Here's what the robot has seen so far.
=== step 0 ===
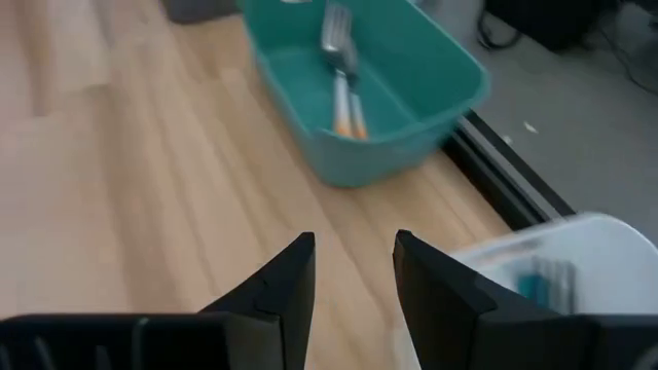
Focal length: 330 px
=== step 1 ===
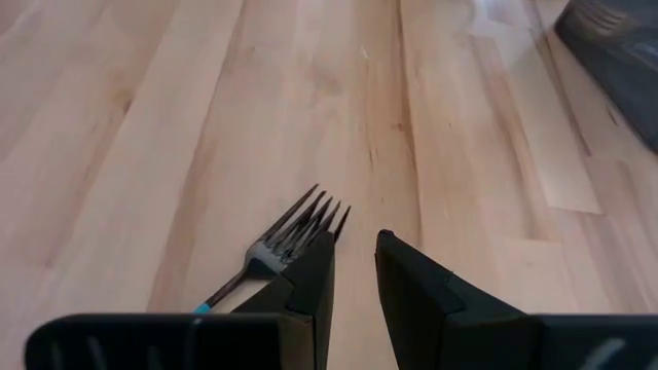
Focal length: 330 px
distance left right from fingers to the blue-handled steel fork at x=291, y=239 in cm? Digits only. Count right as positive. -3
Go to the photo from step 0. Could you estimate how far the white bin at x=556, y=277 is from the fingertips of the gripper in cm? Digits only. 18
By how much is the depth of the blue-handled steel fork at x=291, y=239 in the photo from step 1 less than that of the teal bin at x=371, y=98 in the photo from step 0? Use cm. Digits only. 15
